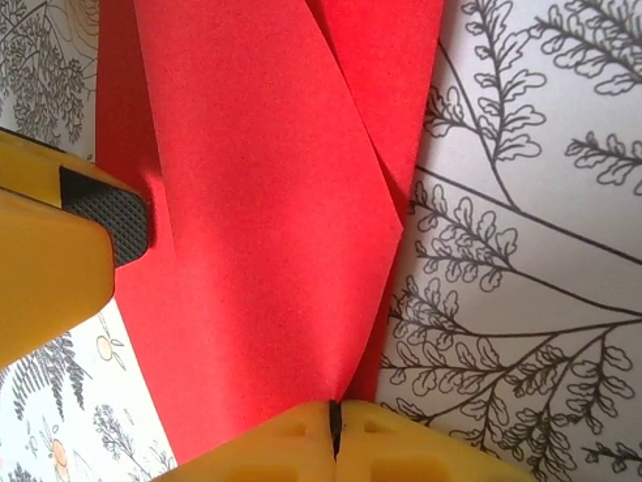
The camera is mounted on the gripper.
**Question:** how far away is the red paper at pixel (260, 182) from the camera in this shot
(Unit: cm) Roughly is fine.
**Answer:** approximately 9cm

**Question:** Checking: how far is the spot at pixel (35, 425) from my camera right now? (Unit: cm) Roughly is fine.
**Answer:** approximately 20cm

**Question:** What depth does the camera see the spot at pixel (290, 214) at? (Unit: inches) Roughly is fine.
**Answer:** approximately 3in

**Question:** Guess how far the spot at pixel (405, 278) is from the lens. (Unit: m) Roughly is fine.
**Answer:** approximately 0.08m

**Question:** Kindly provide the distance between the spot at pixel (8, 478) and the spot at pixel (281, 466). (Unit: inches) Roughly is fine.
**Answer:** approximately 9in

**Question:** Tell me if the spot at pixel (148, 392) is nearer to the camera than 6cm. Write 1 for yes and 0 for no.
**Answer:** 0

